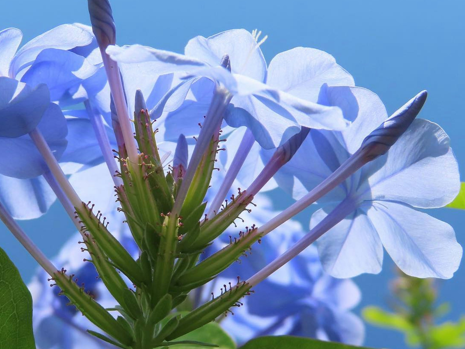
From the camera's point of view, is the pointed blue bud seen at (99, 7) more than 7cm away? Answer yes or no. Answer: Yes.
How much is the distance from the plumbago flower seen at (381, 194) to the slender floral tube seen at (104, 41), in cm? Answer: 4.0
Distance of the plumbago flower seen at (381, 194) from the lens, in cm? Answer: 12.9
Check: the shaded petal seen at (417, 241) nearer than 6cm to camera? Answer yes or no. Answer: No.
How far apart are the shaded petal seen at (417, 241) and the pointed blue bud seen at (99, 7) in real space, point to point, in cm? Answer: 5.0
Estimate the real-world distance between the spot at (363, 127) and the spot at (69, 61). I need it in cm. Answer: 3.7
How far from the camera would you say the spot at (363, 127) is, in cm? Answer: 12.3
